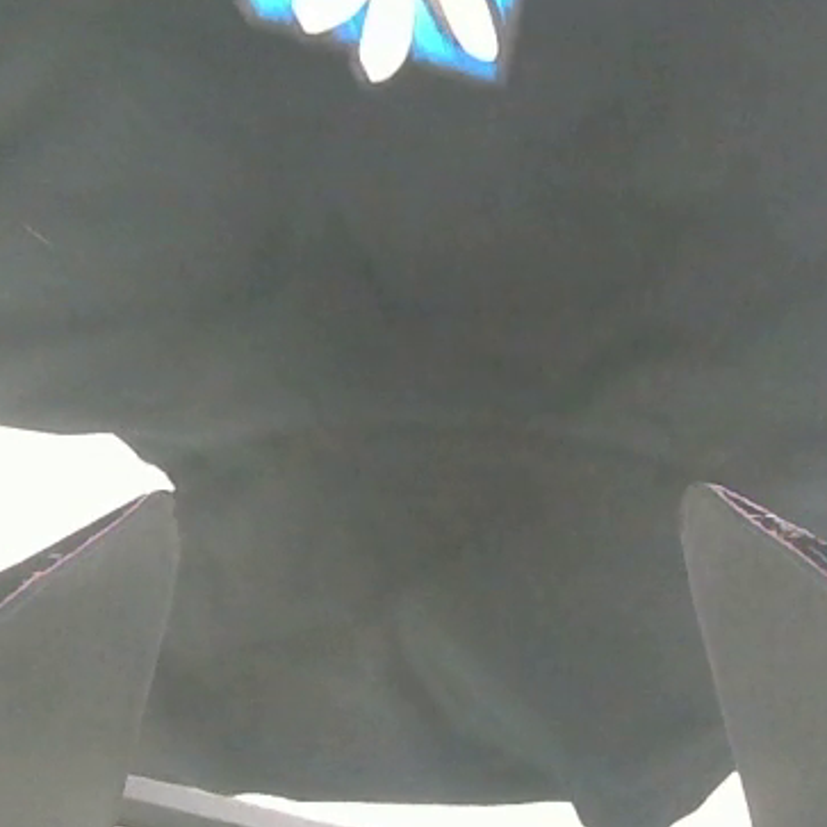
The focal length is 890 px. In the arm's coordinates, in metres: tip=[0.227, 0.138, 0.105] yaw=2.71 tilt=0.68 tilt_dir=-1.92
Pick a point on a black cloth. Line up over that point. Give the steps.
Black cloth: at (793, 219)
Spot straight below the gripper: (456, 395)
Error right in the image ≈ 0.087 m
Error up in the image ≈ 0.046 m
Image right, in the arm's axes = (cos(yaw), sin(yaw)) = (cos(2.71), sin(2.71)) = (-0.908, 0.418)
Image up, in the arm's axes = (-sin(yaw), cos(yaw)) = (-0.418, -0.908)
Move = error right × image right + error up × image up = 0.087 × (-0.908, 0.418) + 0.046 × (-0.418, -0.908) = (-0.098, -0.005) m
Target = tip + move = (0.227, 0.138) + (-0.098, -0.005) = (0.129, 0.133) m
Length of the move = √((-0.098)² + (-0.005)²) = 0.098 m
Lined up before the move (within 0.02 m)? 0.098 ≥ 0.02, so no
